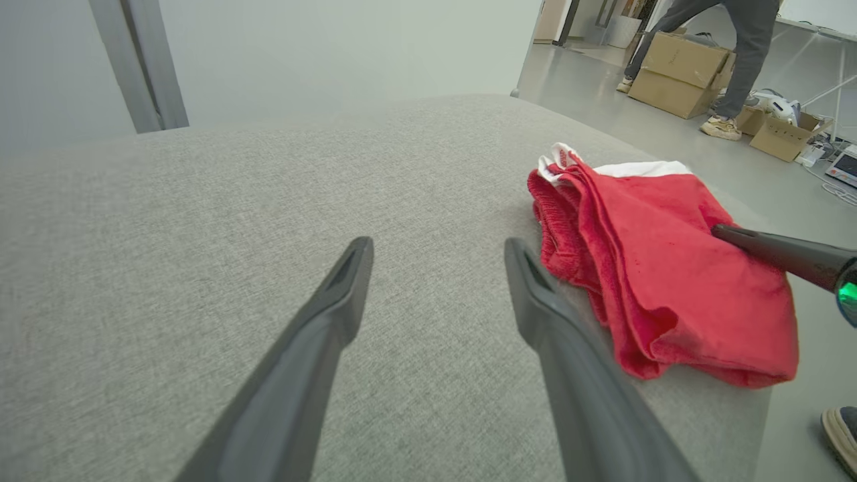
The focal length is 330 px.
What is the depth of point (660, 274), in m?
0.196
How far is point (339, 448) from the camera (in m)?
0.119
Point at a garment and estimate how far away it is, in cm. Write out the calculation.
Pixel: (655, 267)
Opposite edges: (553, 155), (764, 387)
Size in the image = √((764 - 553)² + (387 - 155)²) = 314 px
Physical size ≈ 18.9 cm
Depth = focal length · physical size / size in the image = 330 · 18.9 / 314 = 19.9 cm
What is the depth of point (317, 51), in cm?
61.9
